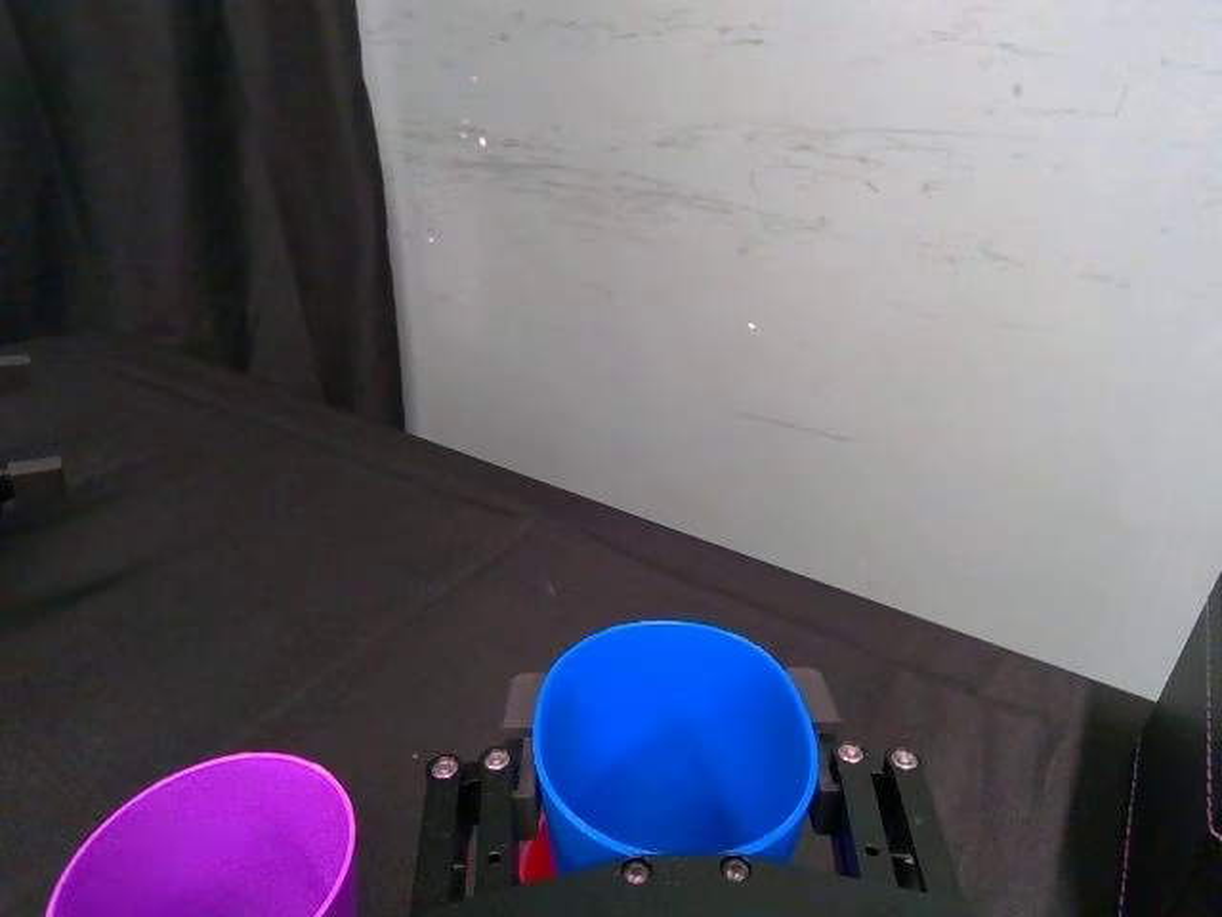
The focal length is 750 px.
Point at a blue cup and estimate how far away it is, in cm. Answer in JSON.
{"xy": [676, 746], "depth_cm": 18.5}
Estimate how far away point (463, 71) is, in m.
0.757
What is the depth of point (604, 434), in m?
0.837
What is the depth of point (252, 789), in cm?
20.1
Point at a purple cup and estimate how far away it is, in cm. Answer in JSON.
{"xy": [243, 835], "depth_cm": 20.5}
